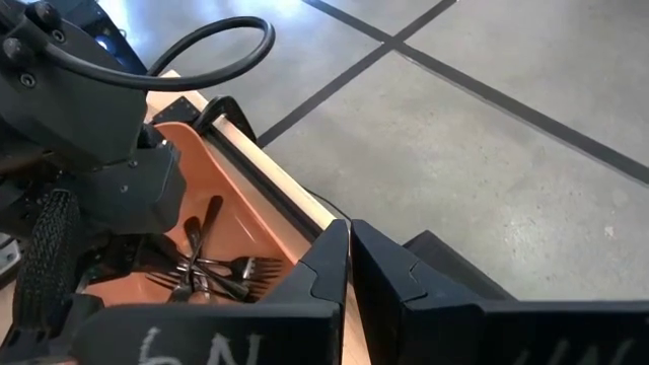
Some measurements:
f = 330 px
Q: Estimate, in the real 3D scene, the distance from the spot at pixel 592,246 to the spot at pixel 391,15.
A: 5.1 ft
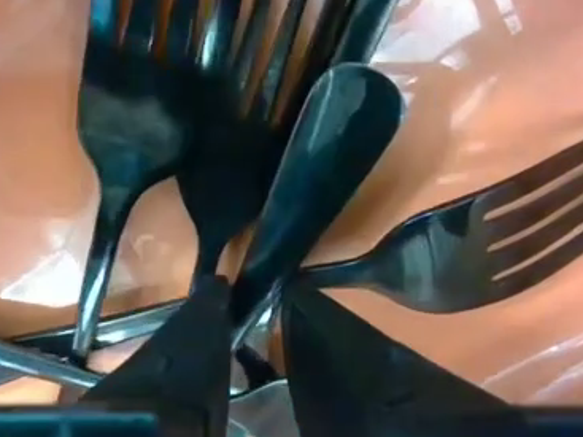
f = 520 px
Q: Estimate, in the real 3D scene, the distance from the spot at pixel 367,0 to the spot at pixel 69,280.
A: 0.3 ft
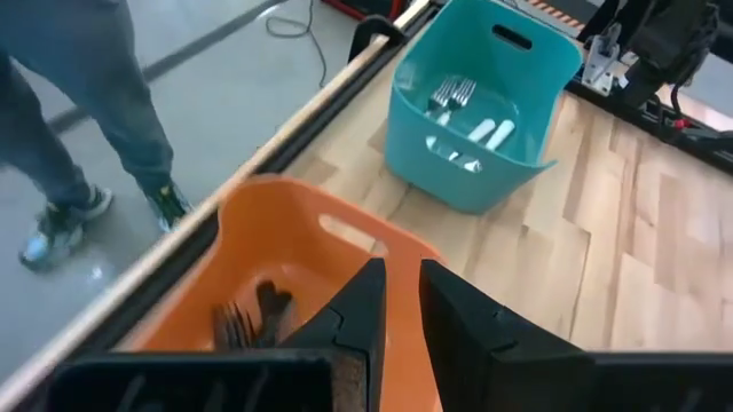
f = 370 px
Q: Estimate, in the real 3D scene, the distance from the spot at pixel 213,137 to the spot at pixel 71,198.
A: 1.8 ft
